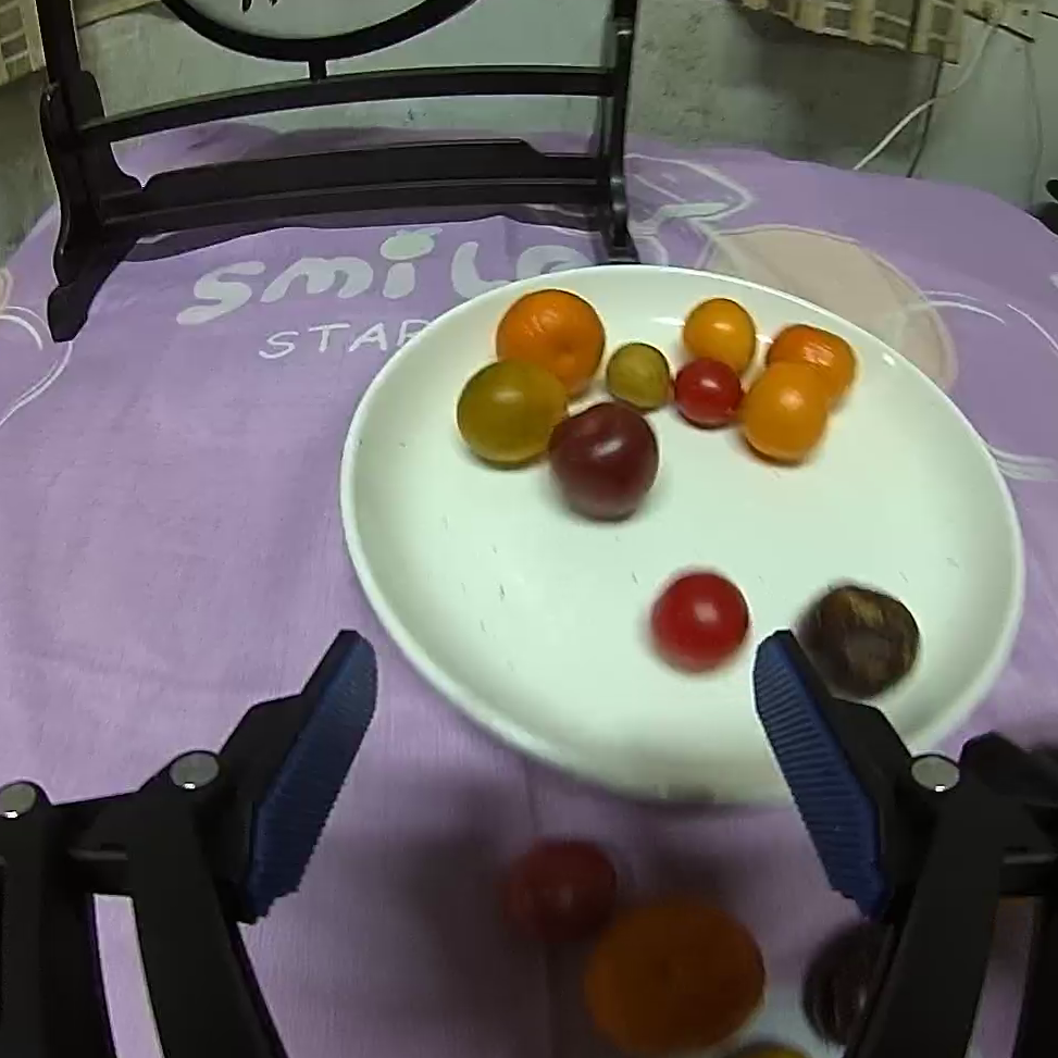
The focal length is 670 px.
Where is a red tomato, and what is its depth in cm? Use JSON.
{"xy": [698, 617], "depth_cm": 19.1}
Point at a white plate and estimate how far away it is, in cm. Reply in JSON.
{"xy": [517, 601], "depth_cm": 21.9}
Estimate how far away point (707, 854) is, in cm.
16.8
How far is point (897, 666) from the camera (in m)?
0.181
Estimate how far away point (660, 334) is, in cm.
31.7
